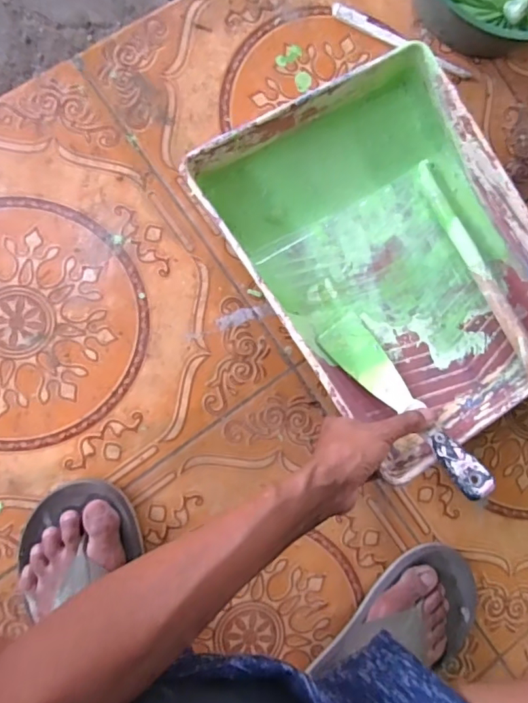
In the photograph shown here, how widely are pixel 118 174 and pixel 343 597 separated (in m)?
0.514

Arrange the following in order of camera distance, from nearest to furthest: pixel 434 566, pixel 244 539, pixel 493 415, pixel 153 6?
1. pixel 244 539
2. pixel 493 415
3. pixel 434 566
4. pixel 153 6

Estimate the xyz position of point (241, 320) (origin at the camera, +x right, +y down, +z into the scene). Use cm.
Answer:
(-2.1, -3.5, 54.2)

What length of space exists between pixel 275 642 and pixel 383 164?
52.9 centimetres

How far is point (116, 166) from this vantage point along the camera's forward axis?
545 mm

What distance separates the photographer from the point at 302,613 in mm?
540

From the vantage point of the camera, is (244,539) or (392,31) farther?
(392,31)

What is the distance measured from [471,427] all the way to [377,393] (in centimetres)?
9.4

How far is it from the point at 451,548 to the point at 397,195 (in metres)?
0.390

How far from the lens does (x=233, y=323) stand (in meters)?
0.542

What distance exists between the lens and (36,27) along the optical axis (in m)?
0.571

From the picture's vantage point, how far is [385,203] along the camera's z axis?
52.2 cm

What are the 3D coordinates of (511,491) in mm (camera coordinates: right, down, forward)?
(288, 162, 546)

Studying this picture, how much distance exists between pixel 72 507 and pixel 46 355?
0.154m

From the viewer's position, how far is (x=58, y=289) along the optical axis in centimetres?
54.0

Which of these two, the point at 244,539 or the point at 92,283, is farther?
the point at 92,283

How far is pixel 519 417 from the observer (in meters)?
0.547

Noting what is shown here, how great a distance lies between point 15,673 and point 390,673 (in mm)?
253

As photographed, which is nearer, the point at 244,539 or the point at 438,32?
the point at 244,539

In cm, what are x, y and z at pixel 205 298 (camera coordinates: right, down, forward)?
(-5.8, -5.8, 54.2)

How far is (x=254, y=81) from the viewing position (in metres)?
0.549

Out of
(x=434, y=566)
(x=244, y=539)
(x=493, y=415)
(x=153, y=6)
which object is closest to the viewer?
(x=244, y=539)

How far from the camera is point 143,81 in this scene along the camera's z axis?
21.53 inches
